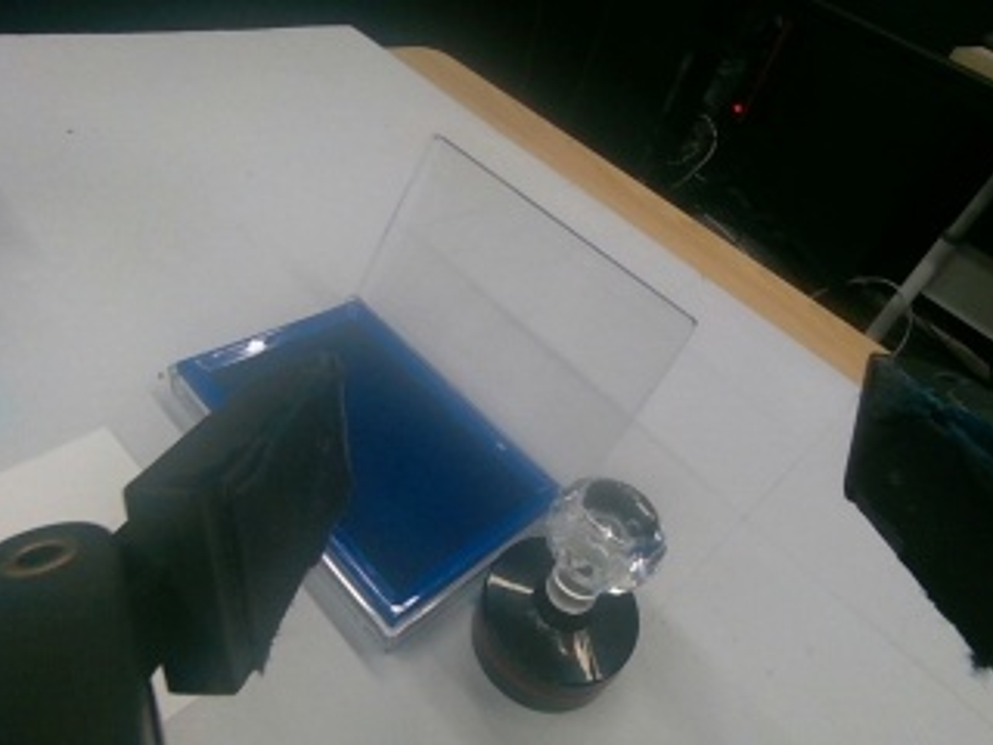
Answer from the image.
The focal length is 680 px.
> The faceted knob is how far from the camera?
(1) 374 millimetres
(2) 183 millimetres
(2)
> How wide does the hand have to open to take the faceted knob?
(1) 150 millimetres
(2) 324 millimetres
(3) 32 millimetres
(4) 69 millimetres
(3)
